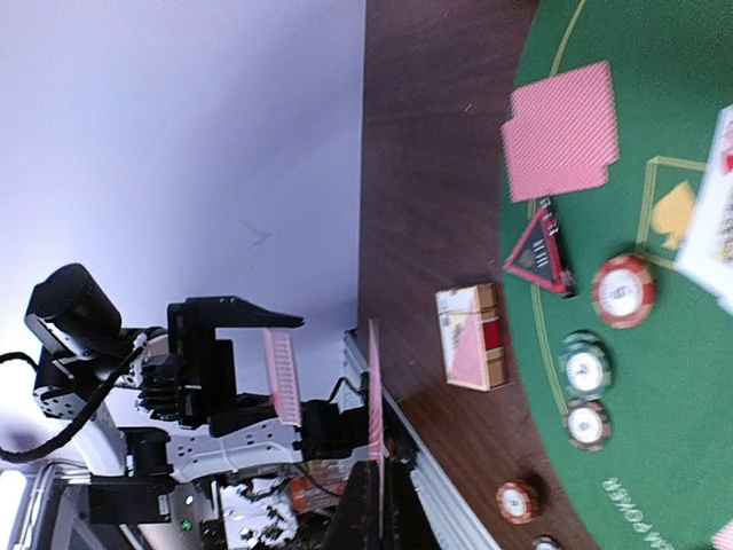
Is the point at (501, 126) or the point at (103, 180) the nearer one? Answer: For the point at (501, 126) versus the point at (103, 180), closer to the camera is the point at (501, 126).
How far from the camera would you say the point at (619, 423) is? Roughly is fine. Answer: Relative to the camera, the point at (619, 423) sits at a depth of 0.20 metres.
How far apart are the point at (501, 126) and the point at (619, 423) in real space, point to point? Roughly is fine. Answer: Going straight from the point at (501, 126) to the point at (619, 423) covers 0.24 metres.
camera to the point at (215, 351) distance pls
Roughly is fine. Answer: From the viewpoint of this photo, the point at (215, 351) is 0.30 metres away.
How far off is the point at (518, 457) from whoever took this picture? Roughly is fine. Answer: The image puts the point at (518, 457) at a depth of 0.30 metres.
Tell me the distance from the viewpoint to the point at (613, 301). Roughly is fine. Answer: The z-distance from the camera to the point at (613, 301) is 0.19 metres.
